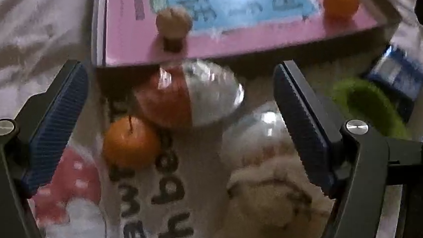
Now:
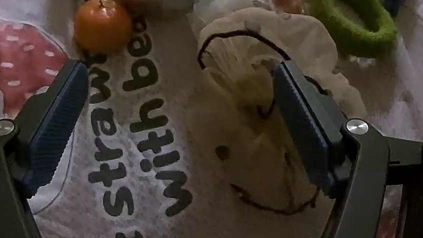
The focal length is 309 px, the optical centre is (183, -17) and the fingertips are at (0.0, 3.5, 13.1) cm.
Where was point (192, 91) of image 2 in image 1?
[217, 206]
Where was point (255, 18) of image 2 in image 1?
[282, 166]
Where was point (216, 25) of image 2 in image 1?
[246, 171]
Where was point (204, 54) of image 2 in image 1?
[232, 190]
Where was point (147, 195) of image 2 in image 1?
out of view
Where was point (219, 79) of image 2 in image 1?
[245, 209]
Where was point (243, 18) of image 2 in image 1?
[272, 166]
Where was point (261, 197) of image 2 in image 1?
out of view
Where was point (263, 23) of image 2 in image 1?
[289, 170]
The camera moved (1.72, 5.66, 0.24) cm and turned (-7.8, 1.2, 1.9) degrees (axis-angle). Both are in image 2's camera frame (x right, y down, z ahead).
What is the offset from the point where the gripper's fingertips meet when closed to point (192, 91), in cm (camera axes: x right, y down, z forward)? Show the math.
Match in image 1: (217, 206)
Lens distortion: too large to triangulate
Depth by eye ~ 18.0 cm
Right of the camera ~ 0.5 cm
Down from the camera ~ 6.6 cm
From the fingertips = (right, down, depth) - fingertips = (0.5, 6.6, 18.0) - (0.0, 3.5, 13.1) = (0.5, 3.1, 4.9) cm
Would closing now pinch that exact spot? no
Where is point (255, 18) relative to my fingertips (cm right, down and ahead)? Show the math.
Match in image 1: (282, 166)
Lens distortion: too large to triangulate
Depth by eye ~ 14.0 cm
Right of the camera = (x - centre x) * depth / focal length = (255 - 183) * 14.0 / 309 = 3.3 cm
Down from the camera = (y - centre y) * depth / focal length = (18 - (-17)) * 14.0 / 309 = 1.6 cm
From the fingertips = (right, down, depth) - fingertips = (3.3, 1.6, 14.0) - (0.0, 3.5, 13.1) = (3.3, -1.9, 0.9) cm
Would closing now pinch that exact spot? maybe
